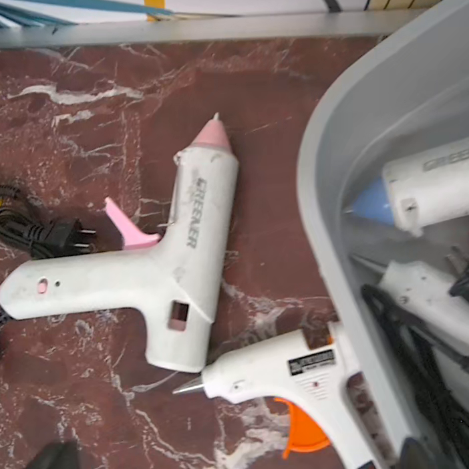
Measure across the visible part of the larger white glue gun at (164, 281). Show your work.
True size ≈ 11.4 cm
Endpoints: (106, 206), (209, 340)
Size in the image = √((209 - 106)² + (340 - 206)²) = 169 px
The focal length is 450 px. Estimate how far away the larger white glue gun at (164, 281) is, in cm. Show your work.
Depth = focal length · true size / size in the image = 450 · 11.4 / 169 = 30.4 cm
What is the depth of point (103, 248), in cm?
35.3
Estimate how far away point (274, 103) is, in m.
0.351
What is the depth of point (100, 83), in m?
0.390
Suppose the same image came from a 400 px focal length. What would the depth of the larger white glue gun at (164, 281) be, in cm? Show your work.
Depth = focal length · true size / size in the image = 400 · 11.4 / 169 = 27.0 cm
